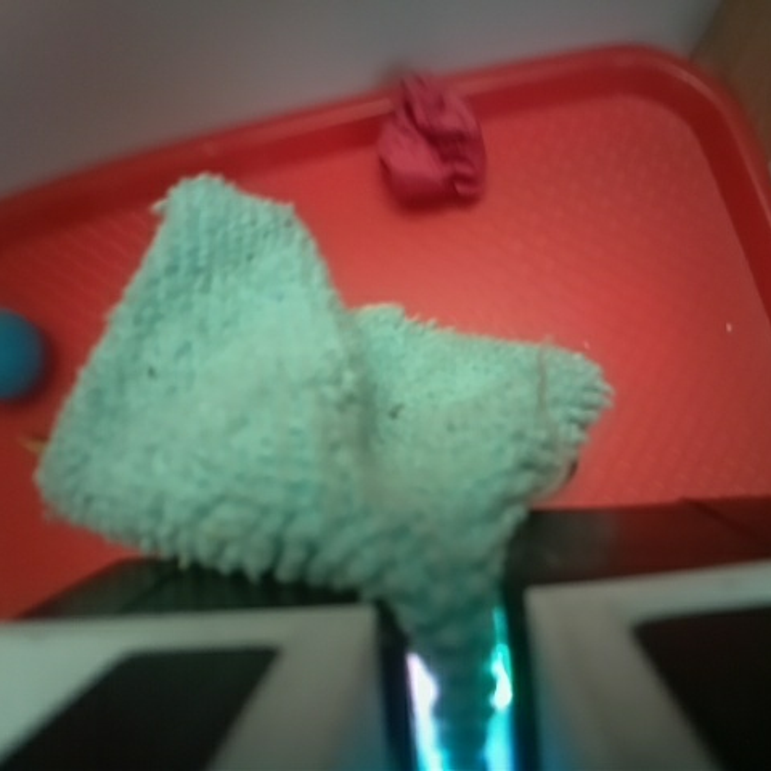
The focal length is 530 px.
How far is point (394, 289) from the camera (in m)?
0.240
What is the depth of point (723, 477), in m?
0.234
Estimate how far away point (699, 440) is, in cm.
23.6
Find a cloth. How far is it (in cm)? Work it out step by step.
Pixel: (429, 143)
Endpoints: (379, 139), (482, 139)
Size in pixels = 482 − 379 = 103 px
Real size ≈ 4.3 cm
Distance = focal length × real size / size in pixels = 530 × 4.3 / 103 = 22.1 cm
